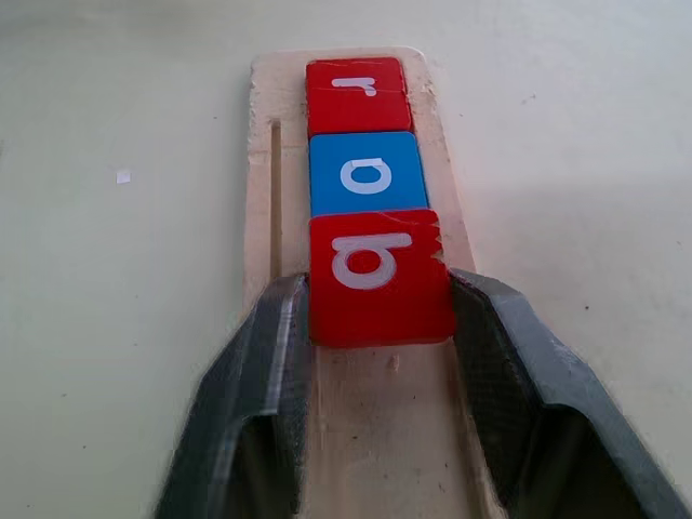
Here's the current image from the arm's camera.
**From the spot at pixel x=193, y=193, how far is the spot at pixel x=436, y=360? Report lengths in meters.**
Straight line: 0.085 m.

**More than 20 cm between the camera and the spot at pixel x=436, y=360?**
No.

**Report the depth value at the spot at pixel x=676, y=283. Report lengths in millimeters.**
Somewhere near 114 mm.

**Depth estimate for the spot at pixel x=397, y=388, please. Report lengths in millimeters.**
The depth is 100 mm.

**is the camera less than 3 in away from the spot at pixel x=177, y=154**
No.

